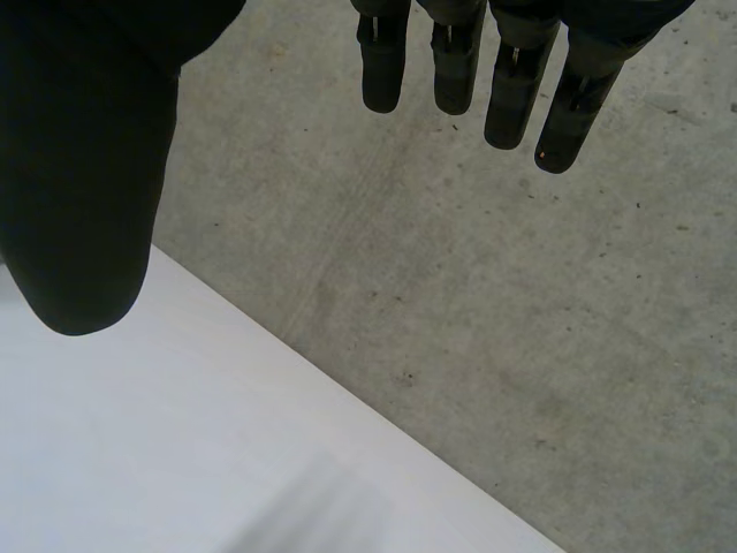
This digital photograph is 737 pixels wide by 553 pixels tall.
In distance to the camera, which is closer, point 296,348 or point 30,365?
point 30,365

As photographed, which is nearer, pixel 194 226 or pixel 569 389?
pixel 569 389

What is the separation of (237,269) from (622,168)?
601 mm

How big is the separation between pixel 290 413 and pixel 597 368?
40.6 cm

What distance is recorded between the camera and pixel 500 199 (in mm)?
636

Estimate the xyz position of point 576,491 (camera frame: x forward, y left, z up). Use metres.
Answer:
(0.613, -0.289, -0.298)

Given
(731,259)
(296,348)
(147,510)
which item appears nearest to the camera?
(147,510)

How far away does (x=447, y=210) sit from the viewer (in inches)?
26.04

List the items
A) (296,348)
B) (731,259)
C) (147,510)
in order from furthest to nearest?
(296,348) → (731,259) → (147,510)

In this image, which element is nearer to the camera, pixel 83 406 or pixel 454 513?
pixel 83 406

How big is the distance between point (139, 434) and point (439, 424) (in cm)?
42.1

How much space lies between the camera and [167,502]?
35.7 cm

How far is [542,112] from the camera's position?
0.611m

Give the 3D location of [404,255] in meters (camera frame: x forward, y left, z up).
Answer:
(0.684, -0.061, 0.026)

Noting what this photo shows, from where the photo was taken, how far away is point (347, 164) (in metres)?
0.710

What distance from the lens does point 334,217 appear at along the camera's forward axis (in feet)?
2.363

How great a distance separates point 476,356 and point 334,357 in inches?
8.73

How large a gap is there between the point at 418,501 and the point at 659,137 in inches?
21.36

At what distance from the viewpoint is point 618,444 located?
59.5cm

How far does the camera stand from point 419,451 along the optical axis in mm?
658

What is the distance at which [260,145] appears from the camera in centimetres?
76.0

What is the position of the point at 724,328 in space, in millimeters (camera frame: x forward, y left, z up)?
(553, -444, -69)

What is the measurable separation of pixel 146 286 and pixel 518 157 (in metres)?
0.566
